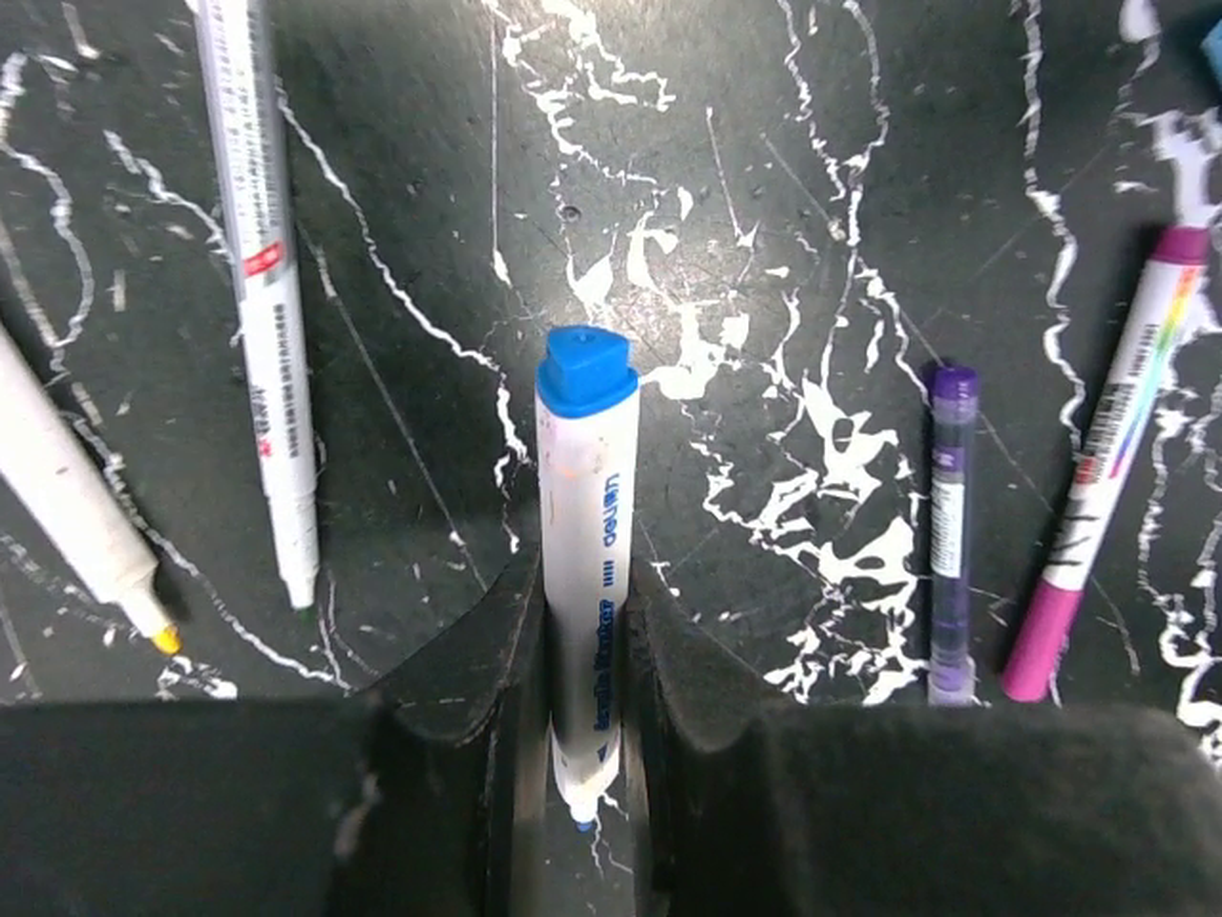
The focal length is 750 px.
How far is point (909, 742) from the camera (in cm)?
3.3
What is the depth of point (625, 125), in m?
0.142
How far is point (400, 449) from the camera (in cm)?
16.2
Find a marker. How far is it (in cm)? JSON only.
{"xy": [1169, 285], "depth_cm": 17.5}
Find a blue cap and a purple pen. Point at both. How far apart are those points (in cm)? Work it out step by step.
Blue cap: pixel (583, 377), depth ~ 8.7 cm
Purple pen: pixel (957, 386), depth ~ 17.6 cm
Difference in the image plane ~ 8.7 cm
Depth difference = 17.6 - 8.7 = 8.9 cm
Total distance = sqrt(difference in the image plane**2 + depth difference**2) = sqrt(8.7**2 + 8.9**2) = 12.4 cm
